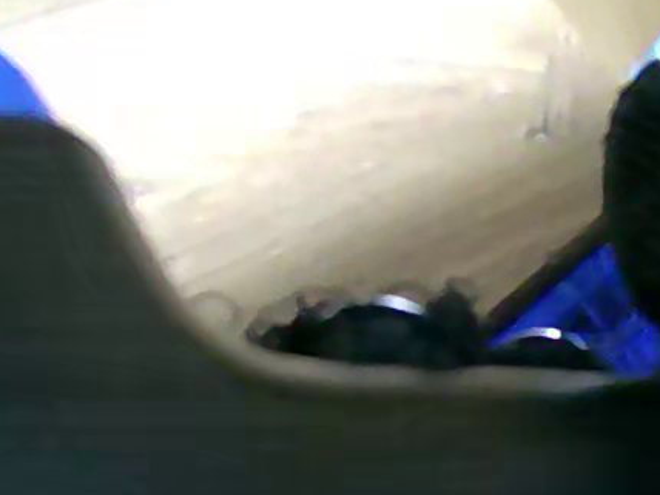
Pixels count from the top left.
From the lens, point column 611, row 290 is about 30.0 centimeters away.
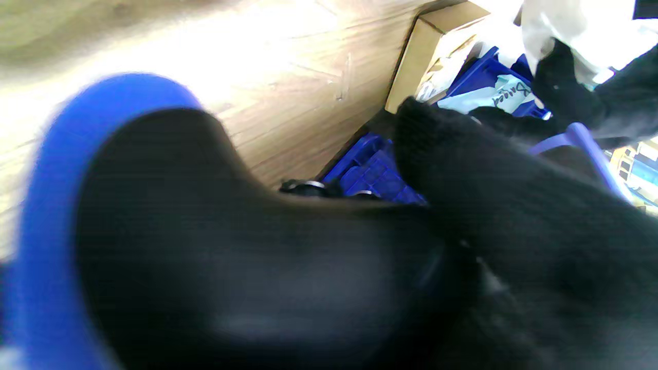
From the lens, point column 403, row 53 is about 29.0 centimeters away.
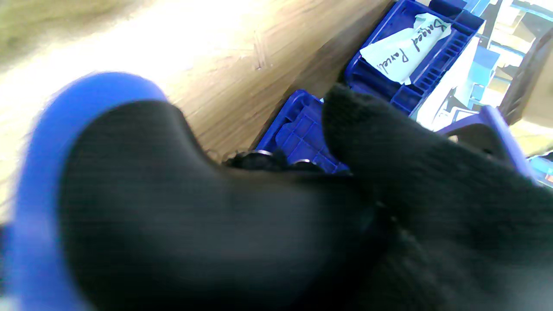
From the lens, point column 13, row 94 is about 11.7 centimeters away.
